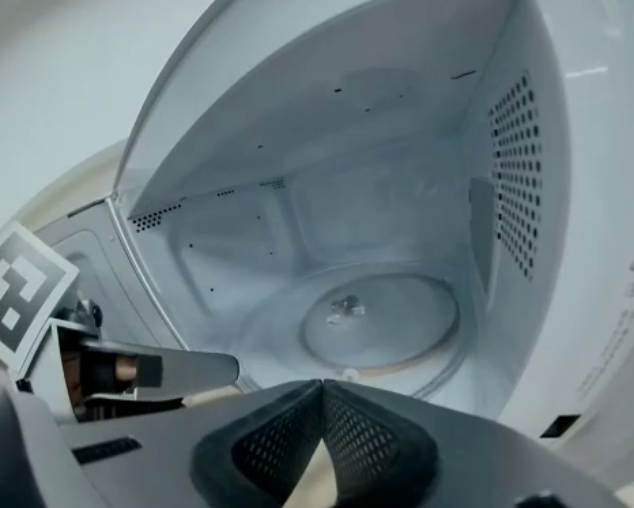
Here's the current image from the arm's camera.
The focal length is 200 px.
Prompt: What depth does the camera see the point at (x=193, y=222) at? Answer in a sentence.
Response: Looking through the camera, the point at (x=193, y=222) is about 9.4 inches away.

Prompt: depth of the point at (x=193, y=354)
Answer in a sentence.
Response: The range from the camera to the point at (x=193, y=354) is 4.7 inches.

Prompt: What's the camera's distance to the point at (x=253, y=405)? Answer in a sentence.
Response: Looking through the camera, the point at (x=253, y=405) is about 2.7 inches away.

